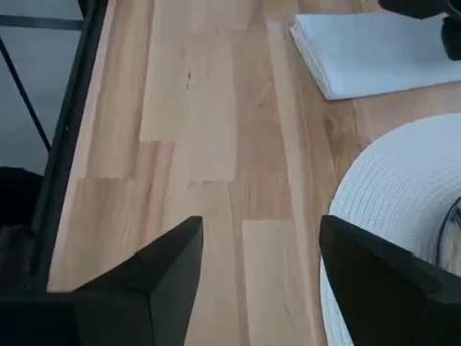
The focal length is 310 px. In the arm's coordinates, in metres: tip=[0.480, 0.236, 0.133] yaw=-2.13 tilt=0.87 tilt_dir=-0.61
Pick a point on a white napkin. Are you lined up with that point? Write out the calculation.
White napkin: at (374, 53)
Spot straight below the gripper: (234, 290)
Gap right in the image ≈ 0.160 m
Gap up in the image ≈ 0.261 m
Image right, in the arm's axes = (cos(yaw), sin(yaw)) = (cos(-2.13), sin(-2.13)) = (-0.531, -0.848)
Image up, in the arm's axes = (-sin(yaw), cos(yaw)) = (0.848, -0.531)
Move = gap right × image right + gap up × image up = 0.160 × (-0.531, -0.848) + 0.261 × (0.848, -0.531) = (0.136, -0.274) m
New position = tip + move = (0.480, 0.236) + (0.136, -0.274) = (0.616, -0.038) m
Length of the move = √(0.136² + (-0.274)²) = 0.306 m
Lined up (within 0.02 m)? 0.306 ≥ 0.02, so no
